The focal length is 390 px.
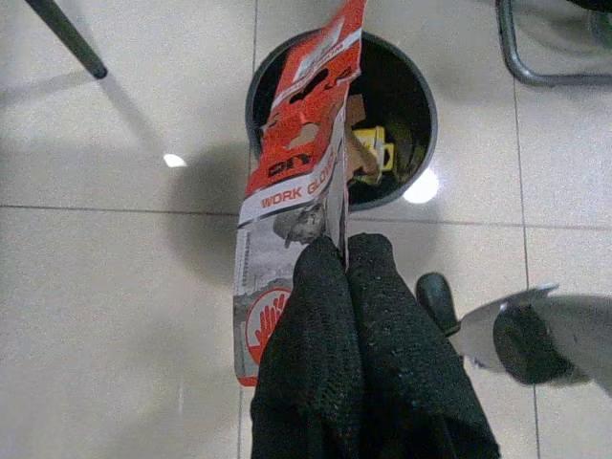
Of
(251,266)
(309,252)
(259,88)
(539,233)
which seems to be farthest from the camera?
(539,233)

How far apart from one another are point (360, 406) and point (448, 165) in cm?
79.2

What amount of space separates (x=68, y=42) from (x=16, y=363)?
536mm

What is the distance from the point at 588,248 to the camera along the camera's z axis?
81.6cm

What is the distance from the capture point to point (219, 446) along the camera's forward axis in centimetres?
65.6

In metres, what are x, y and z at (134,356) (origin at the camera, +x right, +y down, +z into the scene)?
(-0.305, 0.218, 0.658)

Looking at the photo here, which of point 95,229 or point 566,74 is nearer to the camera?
point 95,229

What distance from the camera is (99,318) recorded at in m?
0.66

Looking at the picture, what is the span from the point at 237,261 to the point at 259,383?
0.289ft

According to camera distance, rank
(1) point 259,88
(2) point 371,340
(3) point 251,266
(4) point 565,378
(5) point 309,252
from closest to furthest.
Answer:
(2) point 371,340, (5) point 309,252, (3) point 251,266, (4) point 565,378, (1) point 259,88

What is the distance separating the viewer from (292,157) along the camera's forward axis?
14.4 centimetres

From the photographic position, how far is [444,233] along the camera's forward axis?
0.76m

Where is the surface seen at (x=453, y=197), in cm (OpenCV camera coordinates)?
(28.4, -6.3, 77.8)

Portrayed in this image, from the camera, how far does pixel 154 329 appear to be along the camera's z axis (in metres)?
0.67

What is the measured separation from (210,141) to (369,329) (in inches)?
27.84

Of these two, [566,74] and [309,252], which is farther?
[566,74]

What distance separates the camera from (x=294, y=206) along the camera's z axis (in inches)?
5.17

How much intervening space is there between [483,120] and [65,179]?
0.82 meters

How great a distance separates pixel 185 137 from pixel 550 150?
75.6 cm

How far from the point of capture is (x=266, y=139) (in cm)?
16.4

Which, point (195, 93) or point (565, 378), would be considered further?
point (195, 93)

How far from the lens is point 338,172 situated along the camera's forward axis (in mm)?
111

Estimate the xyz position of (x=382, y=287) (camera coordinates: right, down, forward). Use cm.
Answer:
(1.3, 1.1, 7.2)
